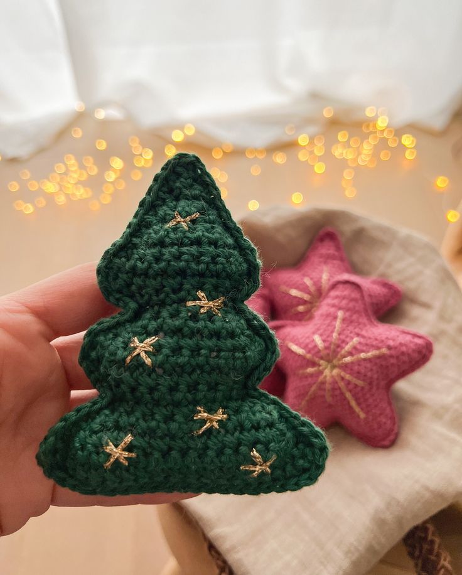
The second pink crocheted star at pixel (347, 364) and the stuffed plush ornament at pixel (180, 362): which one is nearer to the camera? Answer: the stuffed plush ornament
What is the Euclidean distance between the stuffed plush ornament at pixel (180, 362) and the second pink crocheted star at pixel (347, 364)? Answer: 11.5 centimeters
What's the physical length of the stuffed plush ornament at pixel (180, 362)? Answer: 11.8 centimeters
